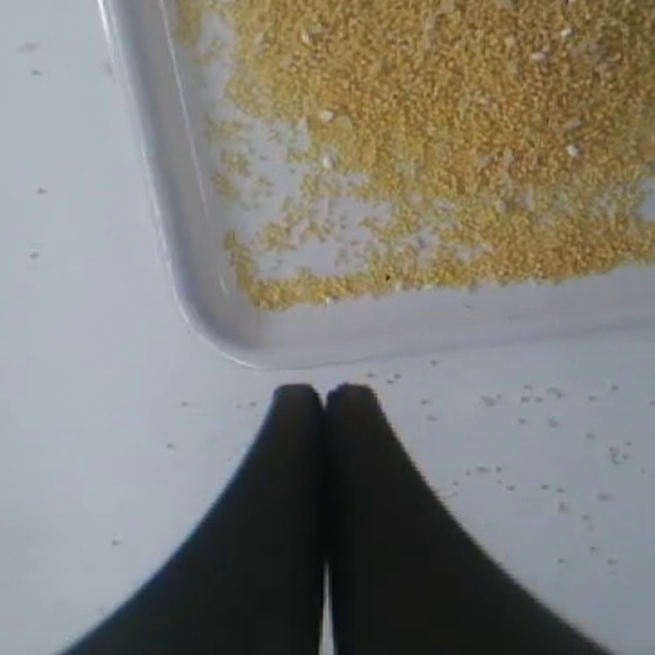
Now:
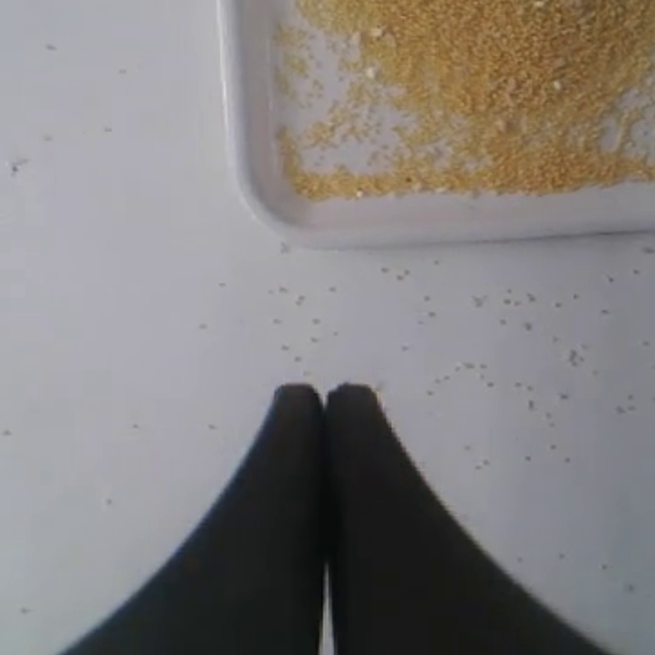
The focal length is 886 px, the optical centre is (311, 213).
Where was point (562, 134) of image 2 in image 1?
[583, 207]
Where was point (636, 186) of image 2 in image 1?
out of view
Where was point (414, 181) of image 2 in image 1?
[394, 278]
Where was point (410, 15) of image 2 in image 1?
[368, 89]
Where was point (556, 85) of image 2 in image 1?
[571, 150]
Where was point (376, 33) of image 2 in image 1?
[327, 115]
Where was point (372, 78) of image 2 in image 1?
[329, 167]
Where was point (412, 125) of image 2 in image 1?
[385, 216]
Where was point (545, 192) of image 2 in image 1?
[565, 277]
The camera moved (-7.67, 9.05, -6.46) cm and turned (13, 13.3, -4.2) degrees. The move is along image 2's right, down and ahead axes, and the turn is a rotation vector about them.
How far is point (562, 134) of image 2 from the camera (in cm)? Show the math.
Same point in image 1: (583, 207)
Lens distortion: small
Corrected for the turn = (583, 207) rotated by (-13, -13.3, 4.2) degrees = (365, 420)
Parallax in y = 420 - 134 = 286 px
Pixels from centre = 420 - 213 = 207 px
Depth = (focal length · move down - pixels from centre · move ahead) / parallax = (886 · 9.05 - 207 · (-6.46)) / 286 = (8018.3 - (-1337.22)) / 286 = 9355.52 / 286 = 32.7 cm
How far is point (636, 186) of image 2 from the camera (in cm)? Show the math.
Same point in image 1: out of view, so can't triangulate
Depth ≈ 33.4 cm
